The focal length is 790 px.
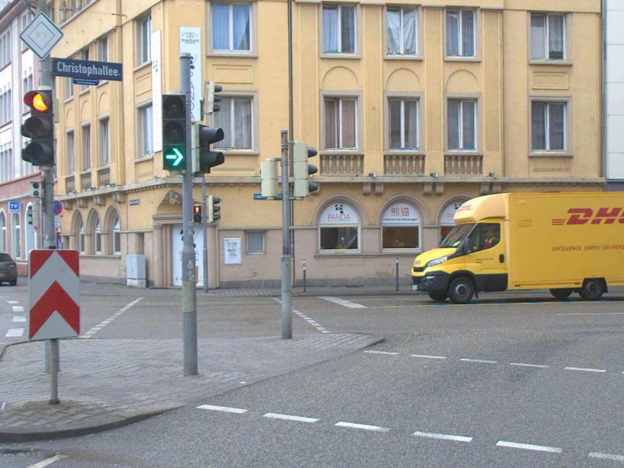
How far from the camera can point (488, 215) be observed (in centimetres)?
2116

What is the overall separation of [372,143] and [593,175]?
8.76m

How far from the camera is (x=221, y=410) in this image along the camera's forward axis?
7.32 meters

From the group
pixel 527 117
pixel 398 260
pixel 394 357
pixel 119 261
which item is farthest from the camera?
pixel 119 261

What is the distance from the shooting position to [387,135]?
94.4 ft

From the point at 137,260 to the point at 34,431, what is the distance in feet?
76.9

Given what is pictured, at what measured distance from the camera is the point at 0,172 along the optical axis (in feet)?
161

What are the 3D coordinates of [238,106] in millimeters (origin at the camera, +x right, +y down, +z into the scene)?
(-2652, -4393, 28805)

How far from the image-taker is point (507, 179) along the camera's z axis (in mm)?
29297

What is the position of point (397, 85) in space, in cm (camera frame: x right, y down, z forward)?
(311, -516, 2885)

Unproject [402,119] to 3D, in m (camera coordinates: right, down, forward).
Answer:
(3.29, -3.99, 29.03)

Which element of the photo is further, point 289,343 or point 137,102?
point 137,102

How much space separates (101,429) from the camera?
20.9ft

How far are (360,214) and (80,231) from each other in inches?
597

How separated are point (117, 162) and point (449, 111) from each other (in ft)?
42.9

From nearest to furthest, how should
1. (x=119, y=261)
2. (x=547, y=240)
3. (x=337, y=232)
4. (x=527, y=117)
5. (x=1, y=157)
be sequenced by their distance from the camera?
(x=547, y=240) → (x=527, y=117) → (x=119, y=261) → (x=337, y=232) → (x=1, y=157)

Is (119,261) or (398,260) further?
(119,261)

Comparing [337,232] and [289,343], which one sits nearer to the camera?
[289,343]

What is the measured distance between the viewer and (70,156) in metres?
36.9

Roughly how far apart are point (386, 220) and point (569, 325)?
14744 millimetres

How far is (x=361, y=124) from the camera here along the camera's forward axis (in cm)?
2862

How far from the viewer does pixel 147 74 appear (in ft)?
96.4

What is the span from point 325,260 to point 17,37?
20451mm
